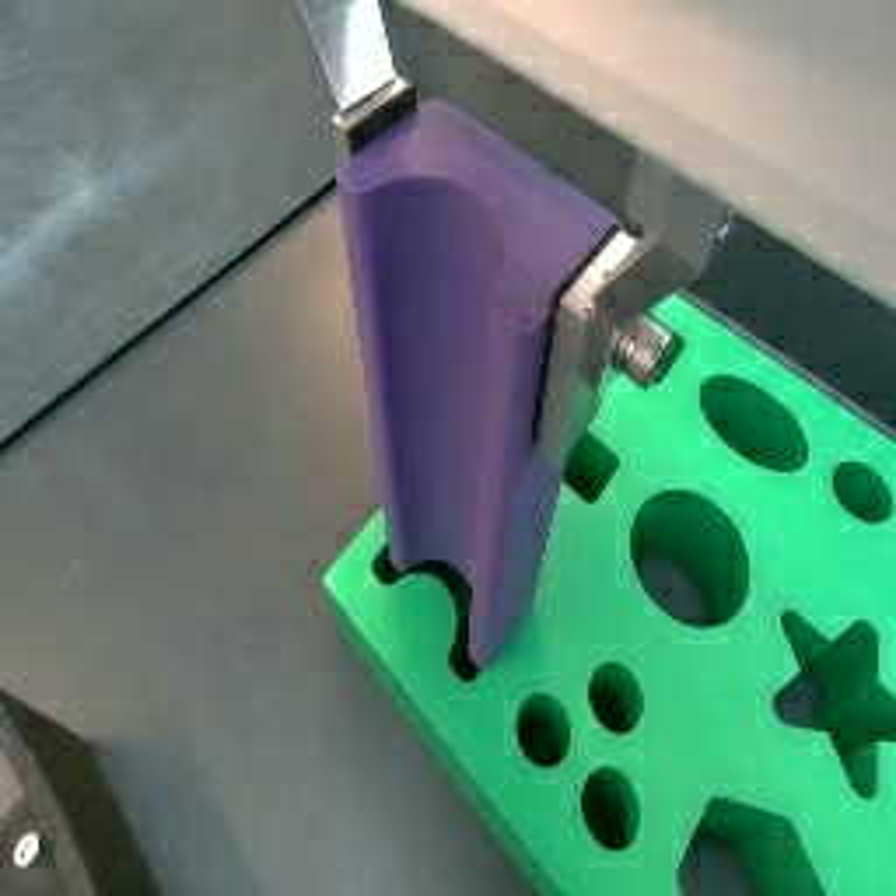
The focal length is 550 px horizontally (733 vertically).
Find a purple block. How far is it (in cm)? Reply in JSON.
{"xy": [463, 246], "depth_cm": 13.0}
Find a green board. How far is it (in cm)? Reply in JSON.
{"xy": [698, 680], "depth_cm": 22.0}
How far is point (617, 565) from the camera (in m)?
0.244
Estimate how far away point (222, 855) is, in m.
0.243
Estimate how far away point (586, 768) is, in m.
0.207
